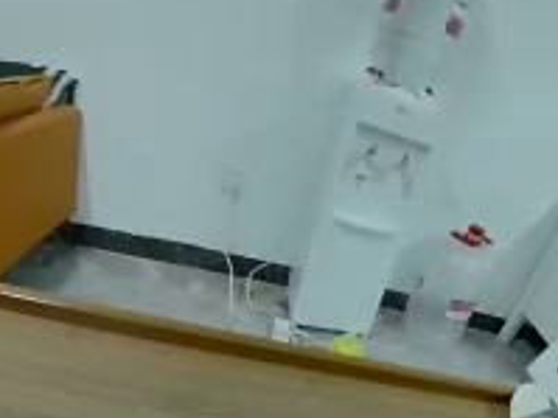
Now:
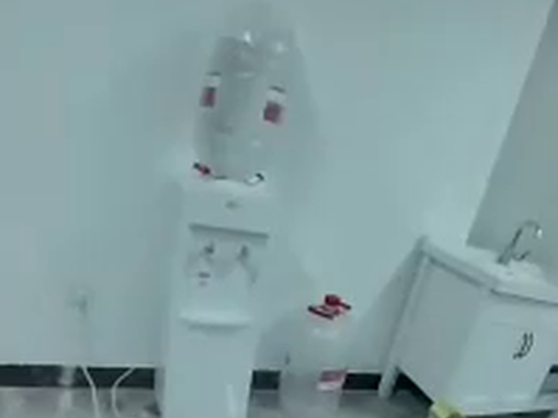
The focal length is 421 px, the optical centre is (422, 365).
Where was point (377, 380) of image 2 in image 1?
[500, 324]
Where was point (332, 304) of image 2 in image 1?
[475, 234]
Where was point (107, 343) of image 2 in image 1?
[252, 233]
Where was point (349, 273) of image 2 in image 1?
[497, 207]
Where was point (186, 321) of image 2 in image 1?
[336, 220]
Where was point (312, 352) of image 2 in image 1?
[447, 278]
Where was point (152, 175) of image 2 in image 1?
[323, 76]
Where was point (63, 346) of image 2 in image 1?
[207, 229]
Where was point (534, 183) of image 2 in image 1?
out of view
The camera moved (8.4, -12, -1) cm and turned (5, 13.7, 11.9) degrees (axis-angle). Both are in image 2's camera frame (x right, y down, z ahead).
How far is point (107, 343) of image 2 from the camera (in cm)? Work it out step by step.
Match in image 1: (252, 233)
Lens distortion: too large to triangulate
Depth by eye ≈ 136.6 cm
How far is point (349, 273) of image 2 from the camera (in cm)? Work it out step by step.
Match in image 1: (497, 207)
Lens distortion: too large to triangulate
Depth by eye ≈ 175.8 cm
